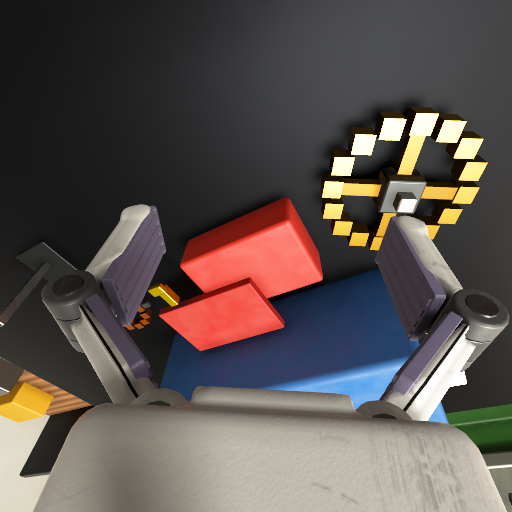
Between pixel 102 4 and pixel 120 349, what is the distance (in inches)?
18.48

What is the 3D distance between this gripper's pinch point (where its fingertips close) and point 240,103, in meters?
0.370

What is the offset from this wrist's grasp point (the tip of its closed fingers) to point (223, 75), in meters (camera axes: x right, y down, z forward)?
(-0.051, -0.235, 0.283)

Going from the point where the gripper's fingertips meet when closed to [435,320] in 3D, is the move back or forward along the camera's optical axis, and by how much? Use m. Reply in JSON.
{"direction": "back", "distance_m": 0.030}

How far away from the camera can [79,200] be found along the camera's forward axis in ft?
1.846

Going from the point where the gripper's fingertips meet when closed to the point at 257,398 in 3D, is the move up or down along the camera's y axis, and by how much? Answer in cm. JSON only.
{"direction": "down", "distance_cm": 3.8}

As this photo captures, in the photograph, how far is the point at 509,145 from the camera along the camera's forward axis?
461mm

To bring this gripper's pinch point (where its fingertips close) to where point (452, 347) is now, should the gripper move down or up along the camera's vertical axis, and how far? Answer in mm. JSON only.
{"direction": "down", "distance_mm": 34}

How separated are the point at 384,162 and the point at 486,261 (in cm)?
32.2

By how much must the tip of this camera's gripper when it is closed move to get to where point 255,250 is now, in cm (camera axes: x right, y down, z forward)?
(-0.8, 0.1, 38.0)

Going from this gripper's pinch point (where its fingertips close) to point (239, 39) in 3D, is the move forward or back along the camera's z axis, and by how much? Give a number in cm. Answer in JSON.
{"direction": "forward", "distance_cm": 25.6}

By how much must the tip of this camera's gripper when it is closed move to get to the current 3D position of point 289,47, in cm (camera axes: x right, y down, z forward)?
(3.6, -25.7, 25.9)

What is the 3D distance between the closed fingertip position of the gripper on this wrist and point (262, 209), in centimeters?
41.0

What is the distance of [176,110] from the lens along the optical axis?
45.2 centimetres

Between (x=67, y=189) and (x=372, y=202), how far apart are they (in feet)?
1.767

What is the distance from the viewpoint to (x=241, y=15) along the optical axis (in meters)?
0.375

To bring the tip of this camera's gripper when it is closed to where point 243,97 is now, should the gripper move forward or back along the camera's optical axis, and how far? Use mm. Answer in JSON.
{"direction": "forward", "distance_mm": 300}

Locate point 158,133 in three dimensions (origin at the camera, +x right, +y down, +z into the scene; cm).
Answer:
(-15.0, -18.9, 47.5)

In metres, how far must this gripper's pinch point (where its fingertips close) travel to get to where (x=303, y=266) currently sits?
0.406

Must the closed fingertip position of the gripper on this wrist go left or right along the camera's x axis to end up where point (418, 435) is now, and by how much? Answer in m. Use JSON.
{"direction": "right", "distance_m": 0.021}
